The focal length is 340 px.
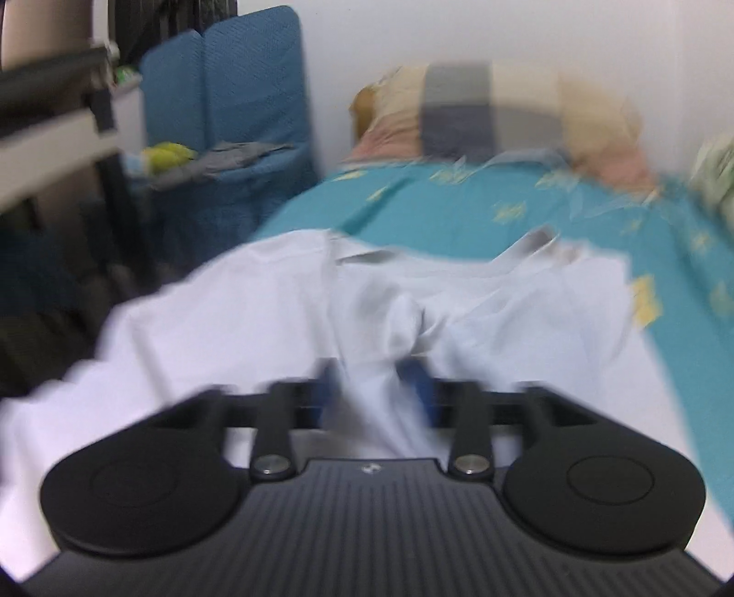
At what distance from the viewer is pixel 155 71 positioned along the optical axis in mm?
906

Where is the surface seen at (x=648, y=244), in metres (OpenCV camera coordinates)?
(0.366, -0.054, 0.341)

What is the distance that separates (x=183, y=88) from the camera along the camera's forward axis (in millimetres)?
923

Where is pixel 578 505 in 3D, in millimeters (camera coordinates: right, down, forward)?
(36, 39, 42)

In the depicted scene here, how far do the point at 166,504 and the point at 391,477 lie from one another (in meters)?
0.042

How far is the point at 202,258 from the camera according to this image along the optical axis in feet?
2.818

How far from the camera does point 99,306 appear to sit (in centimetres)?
96.6

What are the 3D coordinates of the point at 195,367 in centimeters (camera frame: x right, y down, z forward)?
(-10.4, 4.8, 17.5)

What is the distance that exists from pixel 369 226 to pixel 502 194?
225 millimetres

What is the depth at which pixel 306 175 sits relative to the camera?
96.6 cm

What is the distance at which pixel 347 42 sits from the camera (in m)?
0.871

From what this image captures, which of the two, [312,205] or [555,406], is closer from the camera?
[555,406]

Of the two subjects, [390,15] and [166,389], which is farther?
[390,15]

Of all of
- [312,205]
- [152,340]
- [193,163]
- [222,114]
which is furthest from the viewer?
[222,114]

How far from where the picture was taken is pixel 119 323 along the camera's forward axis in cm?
25.2

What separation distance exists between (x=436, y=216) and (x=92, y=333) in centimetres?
117.4

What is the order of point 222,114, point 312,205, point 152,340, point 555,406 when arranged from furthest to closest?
1. point 222,114
2. point 312,205
3. point 152,340
4. point 555,406

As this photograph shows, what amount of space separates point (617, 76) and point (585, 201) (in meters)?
0.685

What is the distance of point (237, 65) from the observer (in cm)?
90.6

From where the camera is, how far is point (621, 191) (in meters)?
0.524

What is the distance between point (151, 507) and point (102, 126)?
65.5 cm

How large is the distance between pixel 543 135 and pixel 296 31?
84.1 cm

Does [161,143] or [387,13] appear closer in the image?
[387,13]
